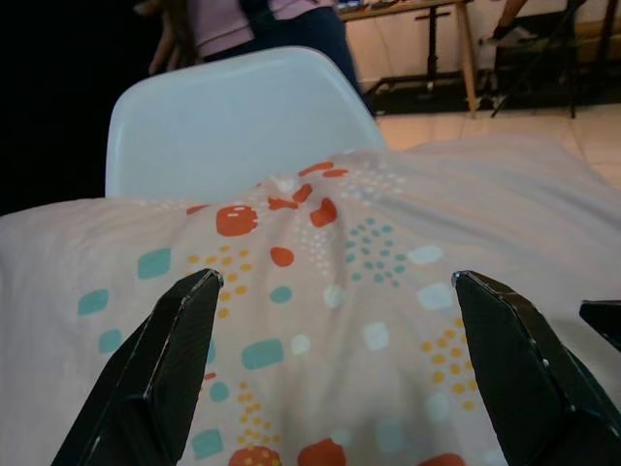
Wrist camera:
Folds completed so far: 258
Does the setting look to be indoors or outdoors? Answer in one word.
Indoors
What is the Euclidean distance between the spot located at (330, 292) and pixel (487, 268)? [centimeters]
Around 11 cm, point to point.
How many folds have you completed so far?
You have completed 258 folds so far.
Please report the distance between the lens and pixel (586, 185). [centimeters]
32 cm or so.
Please identify which of pixel (415, 399) and pixel (458, 255) is nearest the camera.
Pixel (415, 399) is nearer the lens.
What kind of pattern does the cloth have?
The cloth is pale with scattered dots and rounded shapes in red-orange, yellow and teal.
Pixel (193, 287) or the spot located at (330, 292), farther from camera?
The more distant is the spot located at (330, 292).
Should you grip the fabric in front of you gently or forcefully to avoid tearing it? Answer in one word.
Gently
